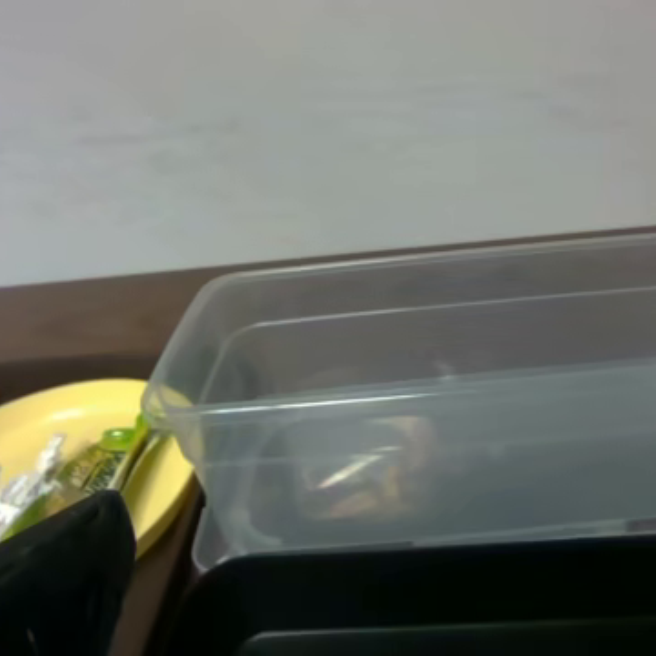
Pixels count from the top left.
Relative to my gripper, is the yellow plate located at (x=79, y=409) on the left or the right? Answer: left
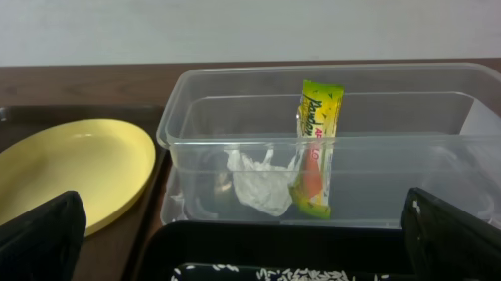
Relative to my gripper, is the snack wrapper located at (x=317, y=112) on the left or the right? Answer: right
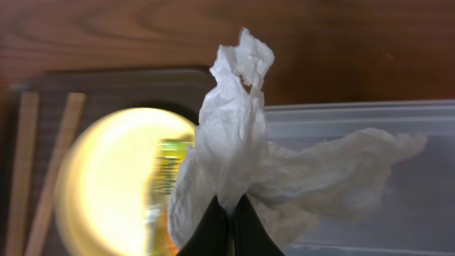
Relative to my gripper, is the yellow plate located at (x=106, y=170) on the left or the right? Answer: left
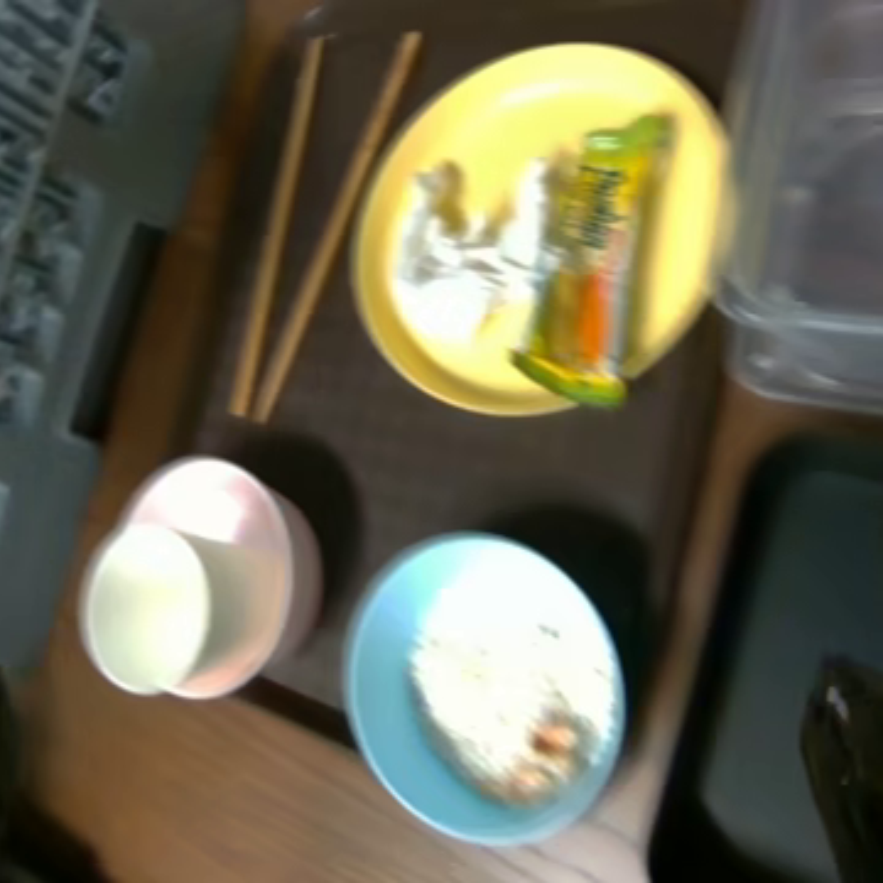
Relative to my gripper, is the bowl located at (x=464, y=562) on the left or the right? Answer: right
